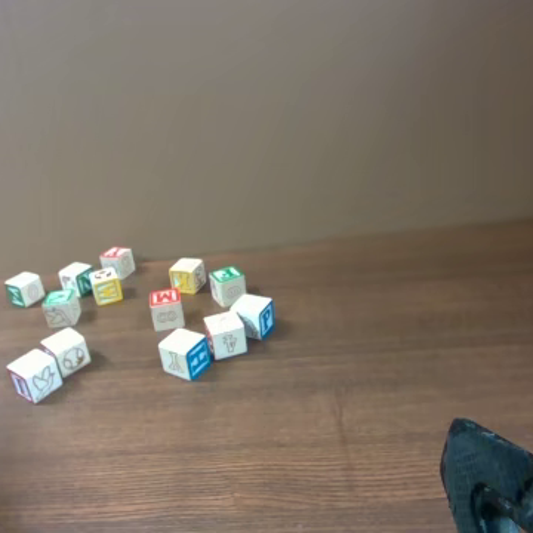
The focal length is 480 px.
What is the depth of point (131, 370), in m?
0.432
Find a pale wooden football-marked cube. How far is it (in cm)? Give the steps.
Position in the image: (33, 369)
Edges: (16, 387), (56, 363)
Apparent span = sqrt((56 - 16)^2 + (387 - 363)^2) = 47 px
True span: about 3.9 cm
Depth = focal length * true span / apparent span = 480 * 3.9 / 47 = 39.8 cm
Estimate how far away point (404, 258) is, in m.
0.554
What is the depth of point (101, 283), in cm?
54.3
